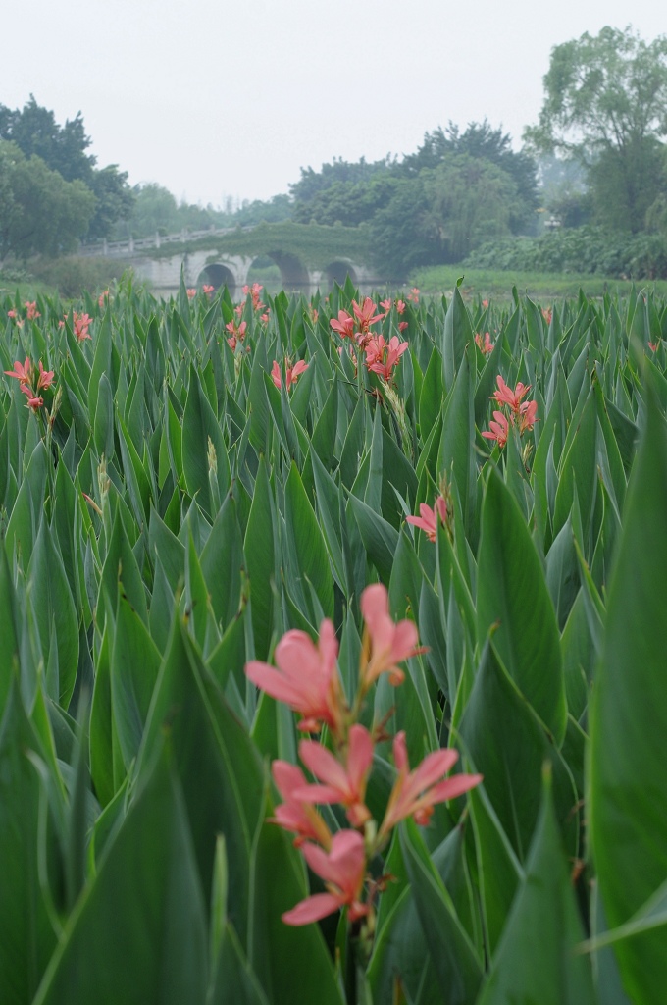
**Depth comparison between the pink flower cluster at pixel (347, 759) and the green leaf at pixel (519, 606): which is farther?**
The green leaf

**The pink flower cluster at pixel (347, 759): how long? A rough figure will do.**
~1 foot

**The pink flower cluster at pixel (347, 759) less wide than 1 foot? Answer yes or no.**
Yes

